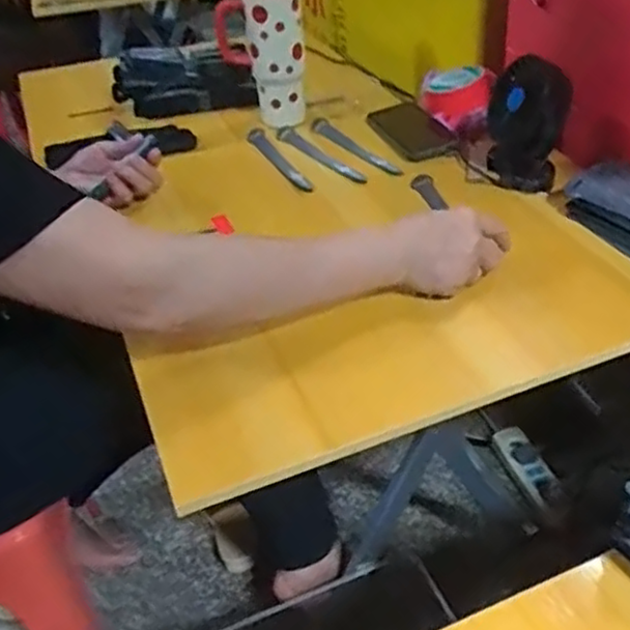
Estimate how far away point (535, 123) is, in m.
0.84
